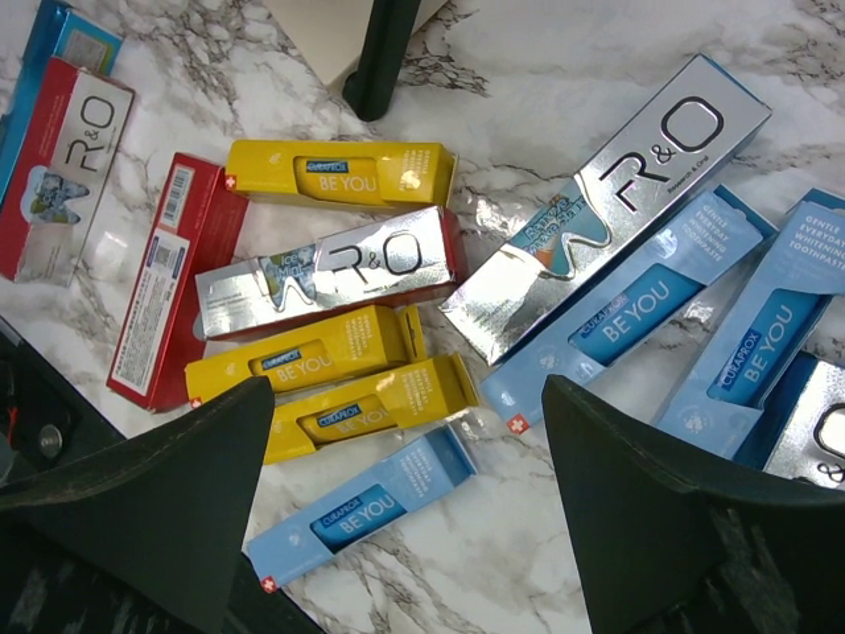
Prompt: Could you tell me how far to the left or right the light blue cardboard toothpaste box at <710, 234> is from the fingers? In centimeters, please. Format: JSON Use signs: + is right.
Response: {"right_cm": 15}

Prompt: The red box at <198, 223> closer than 22 centimetres to the fingertips? Format: JSON
Response: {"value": false}

Prompt: How far ahead, along the approach direction, is the light blue cardboard toothpaste box at <710, 234> from the gripper fingers? In centimeters, please. Format: JSON
Response: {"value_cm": 12}

